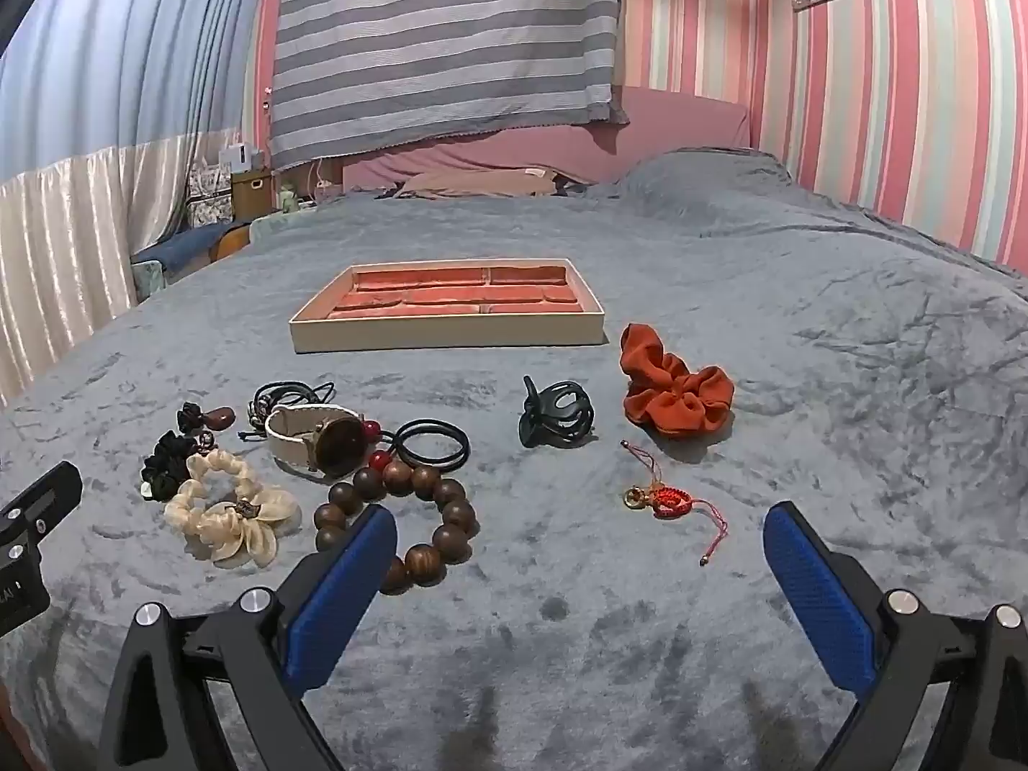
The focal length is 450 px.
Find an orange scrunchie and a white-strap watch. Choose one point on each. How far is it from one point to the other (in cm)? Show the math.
Orange scrunchie: at (673, 386), depth ~ 32.8 cm
White-strap watch: at (316, 440), depth ~ 24.0 cm
Gap in the image plane ~ 23.5 cm
Depth gap = 32.8 - 24.0 = 8.8 cm
Straight-line distance = sqrt(gap in the image plane**2 + depth gap**2) = sqrt(23.5**2 + 8.8**2) = 25.1 cm
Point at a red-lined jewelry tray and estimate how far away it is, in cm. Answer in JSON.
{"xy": [447, 339], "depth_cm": 42.1}
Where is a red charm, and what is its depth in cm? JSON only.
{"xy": [665, 501], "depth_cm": 25.9}
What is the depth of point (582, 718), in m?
0.144
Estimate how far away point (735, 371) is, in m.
0.402
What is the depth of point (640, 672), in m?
0.165
